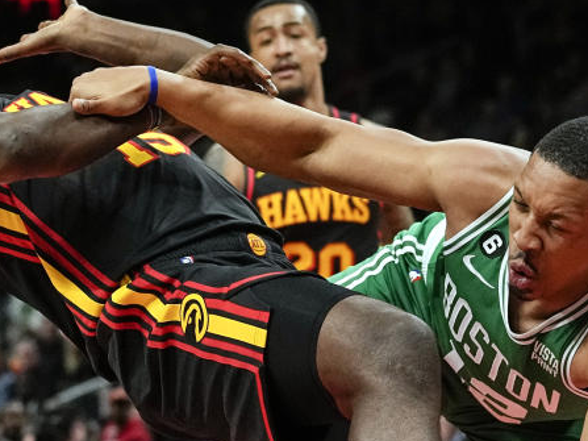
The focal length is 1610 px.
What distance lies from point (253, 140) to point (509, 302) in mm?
716

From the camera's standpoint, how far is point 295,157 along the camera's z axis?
385cm

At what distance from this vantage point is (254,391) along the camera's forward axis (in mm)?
3590

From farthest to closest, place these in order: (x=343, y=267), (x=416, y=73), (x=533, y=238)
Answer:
(x=416, y=73) → (x=343, y=267) → (x=533, y=238)

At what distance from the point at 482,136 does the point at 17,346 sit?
4796 millimetres

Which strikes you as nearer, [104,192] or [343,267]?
[104,192]

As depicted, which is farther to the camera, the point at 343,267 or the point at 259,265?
the point at 343,267

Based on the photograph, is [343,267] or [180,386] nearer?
[180,386]

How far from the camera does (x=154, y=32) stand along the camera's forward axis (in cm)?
441

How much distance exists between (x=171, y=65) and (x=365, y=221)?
1.86 m

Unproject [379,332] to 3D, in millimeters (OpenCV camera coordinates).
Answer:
(184, 241, 3480)

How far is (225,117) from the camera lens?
12.6 feet

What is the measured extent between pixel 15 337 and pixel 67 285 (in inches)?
465

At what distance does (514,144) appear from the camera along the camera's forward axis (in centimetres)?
1430

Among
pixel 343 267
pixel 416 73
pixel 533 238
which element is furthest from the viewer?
pixel 416 73

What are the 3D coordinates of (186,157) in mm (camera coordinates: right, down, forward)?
(-279, -163, 4162)

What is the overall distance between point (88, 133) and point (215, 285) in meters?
0.46

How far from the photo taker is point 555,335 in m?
3.61

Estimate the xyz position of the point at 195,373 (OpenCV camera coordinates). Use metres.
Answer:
(-0.22, 0.35, 3.68)

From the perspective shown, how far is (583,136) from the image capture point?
3.44 m

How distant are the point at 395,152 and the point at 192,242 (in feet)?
1.76

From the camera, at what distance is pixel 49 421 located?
1188 cm

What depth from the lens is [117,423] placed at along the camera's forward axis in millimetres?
11415
